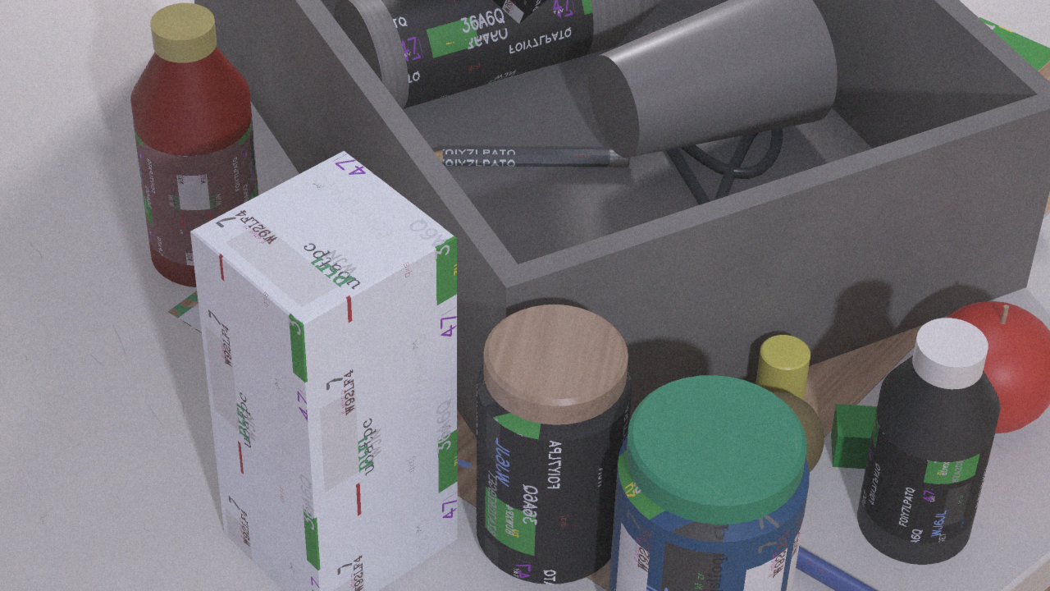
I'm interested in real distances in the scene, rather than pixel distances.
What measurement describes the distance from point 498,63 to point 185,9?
216 mm

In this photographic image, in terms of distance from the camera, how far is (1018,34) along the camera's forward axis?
1.273 m

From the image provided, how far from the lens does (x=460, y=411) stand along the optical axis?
40.82 inches

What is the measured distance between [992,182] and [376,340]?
13.63 inches

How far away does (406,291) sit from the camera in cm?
85.4

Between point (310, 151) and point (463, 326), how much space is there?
0.612 ft

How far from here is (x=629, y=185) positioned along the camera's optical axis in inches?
45.71

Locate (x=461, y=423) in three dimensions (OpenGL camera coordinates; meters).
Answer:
(-0.030, -0.061, -1.034)

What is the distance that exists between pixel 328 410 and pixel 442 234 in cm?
8.3

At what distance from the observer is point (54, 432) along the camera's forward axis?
3.365ft

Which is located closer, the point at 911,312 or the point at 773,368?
the point at 773,368

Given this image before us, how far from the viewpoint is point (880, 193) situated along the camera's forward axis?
3.303 feet

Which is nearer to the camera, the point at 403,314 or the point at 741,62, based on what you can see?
the point at 403,314

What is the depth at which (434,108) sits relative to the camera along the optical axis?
3.956ft

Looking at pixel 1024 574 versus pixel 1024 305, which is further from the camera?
pixel 1024 305

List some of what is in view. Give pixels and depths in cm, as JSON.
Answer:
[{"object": "cube", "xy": [851, 435], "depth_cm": 100.5}, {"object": "box", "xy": [331, 377], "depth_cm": 85.0}]

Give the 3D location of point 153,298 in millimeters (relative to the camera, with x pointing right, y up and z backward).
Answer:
(-187, -1, -1094)

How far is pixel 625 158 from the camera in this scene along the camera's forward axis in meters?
1.165
